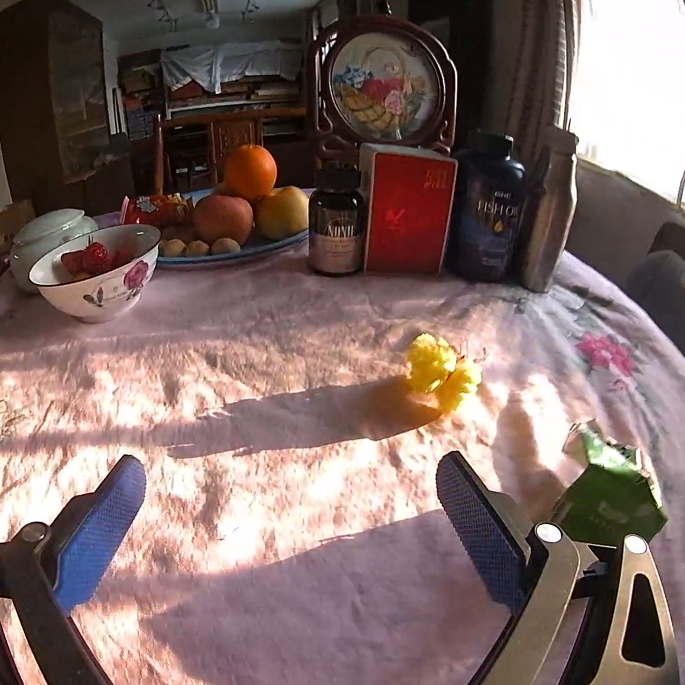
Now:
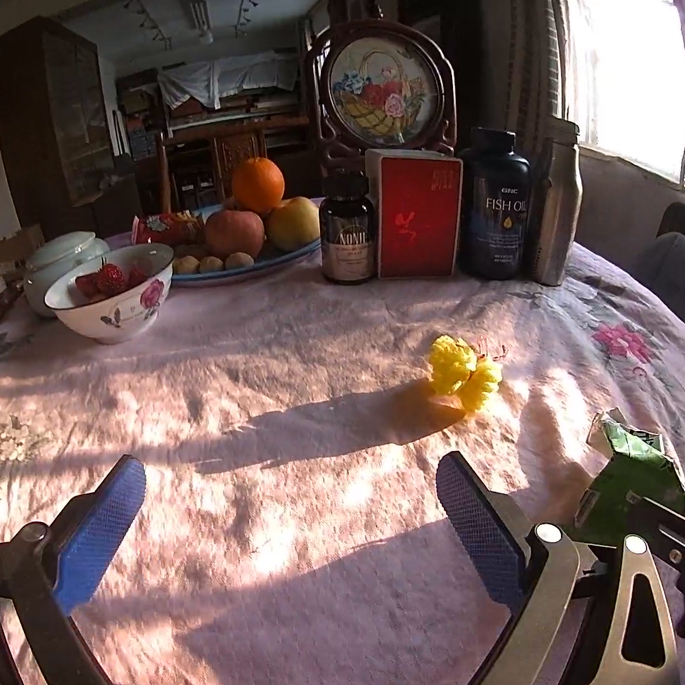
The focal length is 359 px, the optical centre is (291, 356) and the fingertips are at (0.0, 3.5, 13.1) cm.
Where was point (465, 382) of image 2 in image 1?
[443, 382]
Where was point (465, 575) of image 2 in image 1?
[430, 575]
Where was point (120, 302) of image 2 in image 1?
[104, 281]
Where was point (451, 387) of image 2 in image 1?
[428, 385]
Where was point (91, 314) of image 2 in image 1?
[74, 292]
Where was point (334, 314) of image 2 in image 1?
[316, 305]
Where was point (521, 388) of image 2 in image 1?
[500, 392]
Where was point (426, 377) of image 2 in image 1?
[404, 374]
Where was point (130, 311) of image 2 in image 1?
[113, 291]
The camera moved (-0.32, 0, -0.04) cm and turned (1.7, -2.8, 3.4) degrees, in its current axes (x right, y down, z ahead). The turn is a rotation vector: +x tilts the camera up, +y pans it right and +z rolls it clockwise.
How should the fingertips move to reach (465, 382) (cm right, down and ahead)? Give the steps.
Same point in image 1: (443, 382)
Lens distortion: too large to triangulate
Depth by eye ≈ 21.4 cm
Right of the camera ≈ 11.3 cm
Down from the camera ≈ 1.7 cm
From the fingertips = (right, down, depth) − fingertips = (11.3, 1.7, 21.4) − (0.0, 3.5, 13.1) = (11.3, -1.8, 8.3) cm
Between the fingers? no
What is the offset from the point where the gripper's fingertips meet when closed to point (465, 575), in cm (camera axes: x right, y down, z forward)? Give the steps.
Same point in image 1: (430, 575)
Lens distortion: too large to triangulate
Depth by eye ≈ 14.3 cm
Right of the camera ≈ 8.9 cm
Down from the camera ≈ 11.3 cm
From the fingertips = (right, down, depth) − fingertips = (8.9, 11.3, 14.3) − (0.0, 3.5, 13.1) = (8.9, 7.8, 1.2) cm
Between the fingers? no
